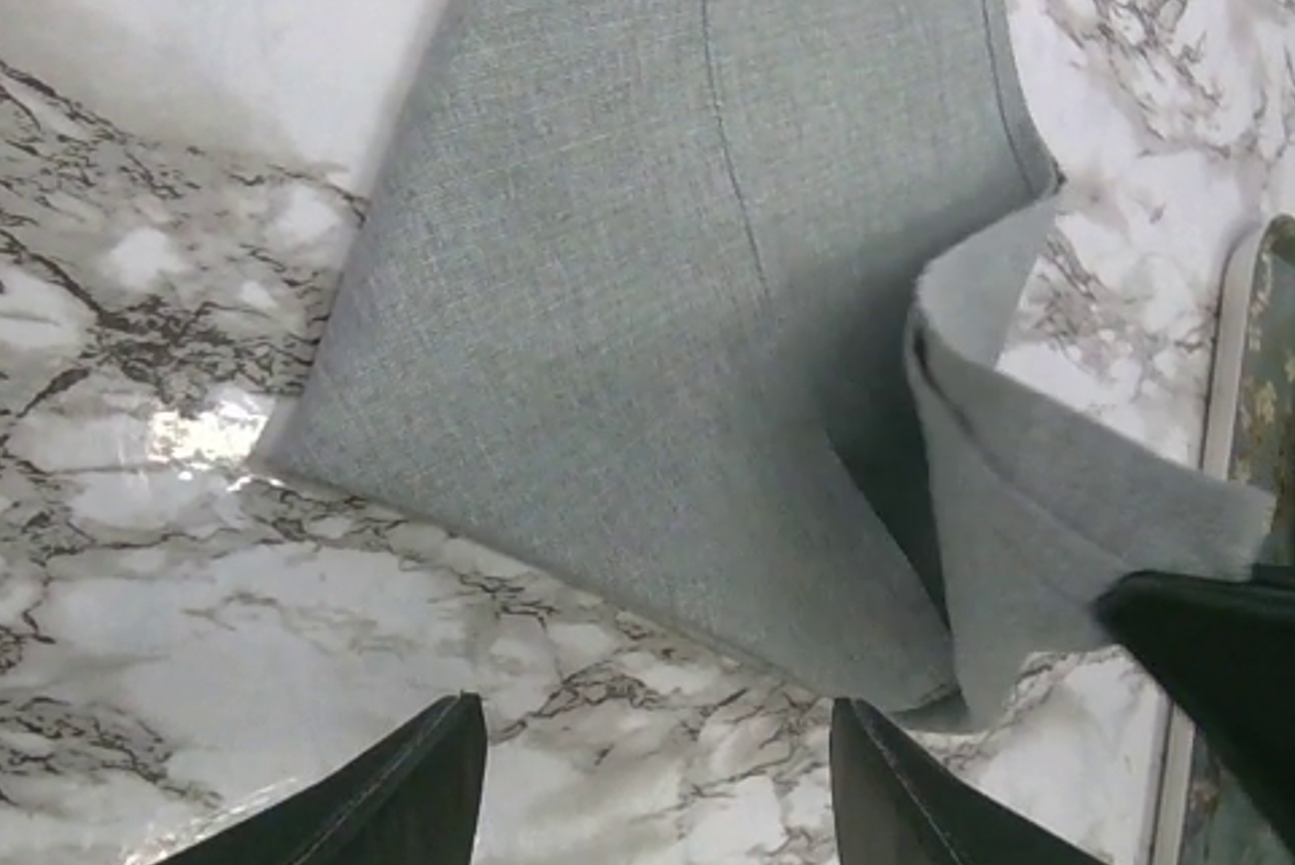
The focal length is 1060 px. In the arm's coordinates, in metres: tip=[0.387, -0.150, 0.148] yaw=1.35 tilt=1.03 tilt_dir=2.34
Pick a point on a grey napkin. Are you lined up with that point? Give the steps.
Grey napkin: pixel (687, 157)
Where the gripper would land if lowered vertically: (297, 640)
Gap right in the picture ≈ 0.113 m
Gap up in the picture ≈ 0.131 m
Picture right, in the arm's axes = (cos(yaw), sin(yaw)) = (cos(1.35), sin(1.35)) = (0.219, 0.976)
Picture up, in the arm's axes = (-sin(yaw), cos(yaw)) = (-0.976, 0.219)
Move = gap right × picture right + gap up × picture up = 0.113 × (0.219, 0.976) + 0.131 × (-0.976, 0.219) = (-0.103, 0.139) m
Goal = tip + move = (0.387, -0.150) + (-0.103, 0.139) = (0.284, -0.011) m
Distance to move = √((-0.103)² + 0.139²) = 0.173 m
Lined up (within 0.02 m)? 0.173 ≥ 0.02, so no
